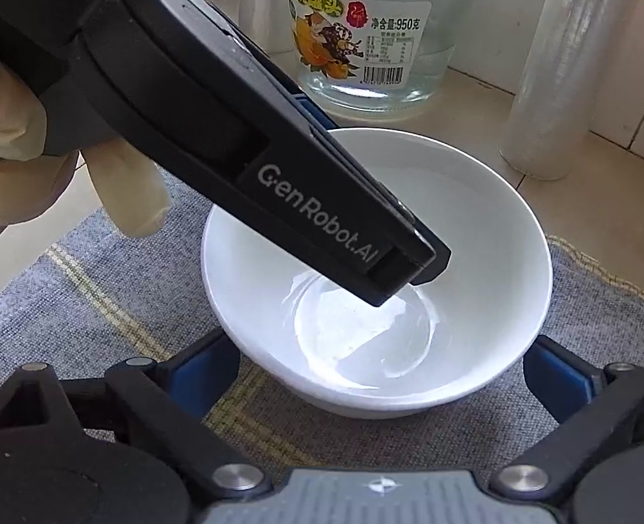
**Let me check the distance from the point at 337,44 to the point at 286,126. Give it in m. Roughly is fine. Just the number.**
0.19

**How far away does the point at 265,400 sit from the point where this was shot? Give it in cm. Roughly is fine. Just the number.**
17

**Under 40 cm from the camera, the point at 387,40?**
yep

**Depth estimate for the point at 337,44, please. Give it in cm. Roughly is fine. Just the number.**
24

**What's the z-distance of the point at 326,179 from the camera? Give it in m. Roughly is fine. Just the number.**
0.09

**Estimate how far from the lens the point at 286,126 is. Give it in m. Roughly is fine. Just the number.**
0.08

